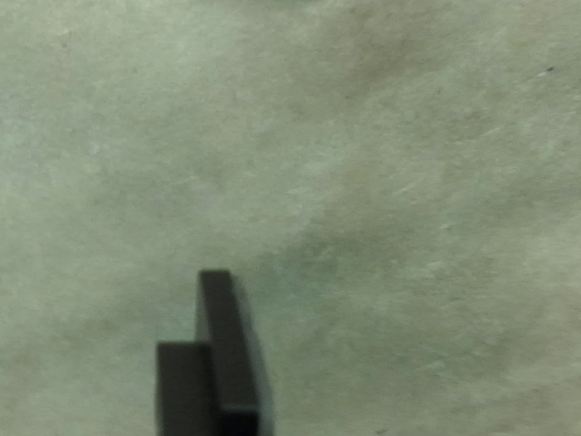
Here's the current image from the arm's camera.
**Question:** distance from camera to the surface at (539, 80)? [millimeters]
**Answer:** The surface at (539, 80) sits about 295 mm away.

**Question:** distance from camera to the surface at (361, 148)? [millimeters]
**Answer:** The surface at (361, 148) sits about 295 mm away.

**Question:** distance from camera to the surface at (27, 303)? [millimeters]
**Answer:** The surface at (27, 303) sits about 302 mm away.

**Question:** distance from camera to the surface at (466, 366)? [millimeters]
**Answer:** The surface at (466, 366) sits about 367 mm away.

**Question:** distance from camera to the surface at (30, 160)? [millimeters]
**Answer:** The surface at (30, 160) sits about 269 mm away.

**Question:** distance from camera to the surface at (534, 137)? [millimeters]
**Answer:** The surface at (534, 137) sits about 307 mm away.

